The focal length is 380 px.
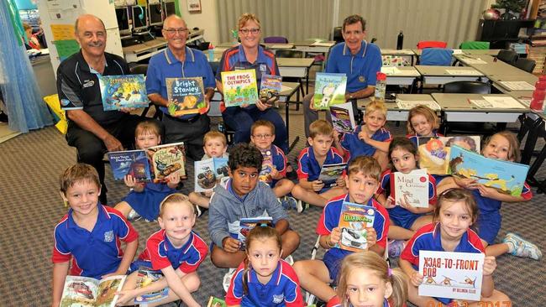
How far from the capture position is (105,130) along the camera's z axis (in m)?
3.80

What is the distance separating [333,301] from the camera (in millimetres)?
1865

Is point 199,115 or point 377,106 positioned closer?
point 377,106

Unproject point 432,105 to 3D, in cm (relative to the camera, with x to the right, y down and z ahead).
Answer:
(166, -50, 392)

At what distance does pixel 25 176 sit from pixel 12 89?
2.02 m

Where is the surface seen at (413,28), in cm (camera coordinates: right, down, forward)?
(323, -288, 864)

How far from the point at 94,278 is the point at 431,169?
103 inches

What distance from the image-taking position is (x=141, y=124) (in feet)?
11.7

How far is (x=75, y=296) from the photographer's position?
2139 mm

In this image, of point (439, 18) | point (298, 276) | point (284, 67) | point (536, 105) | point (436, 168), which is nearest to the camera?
point (298, 276)

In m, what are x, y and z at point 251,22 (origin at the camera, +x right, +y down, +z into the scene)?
(-0.22, -1.36, 3.89)

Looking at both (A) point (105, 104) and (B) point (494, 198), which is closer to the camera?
(B) point (494, 198)

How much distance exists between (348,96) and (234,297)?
2.83m

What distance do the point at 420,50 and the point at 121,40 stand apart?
5.30m

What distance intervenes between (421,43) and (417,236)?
5.93m

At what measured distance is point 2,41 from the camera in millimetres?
5504

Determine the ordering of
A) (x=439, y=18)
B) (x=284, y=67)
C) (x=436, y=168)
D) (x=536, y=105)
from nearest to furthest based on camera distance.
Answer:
1. (x=436, y=168)
2. (x=536, y=105)
3. (x=284, y=67)
4. (x=439, y=18)

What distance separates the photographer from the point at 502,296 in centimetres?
231

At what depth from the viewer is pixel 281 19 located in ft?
29.7

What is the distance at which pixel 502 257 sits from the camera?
9.71ft

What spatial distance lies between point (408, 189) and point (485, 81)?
10.2 ft

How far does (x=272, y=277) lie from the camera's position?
2057mm
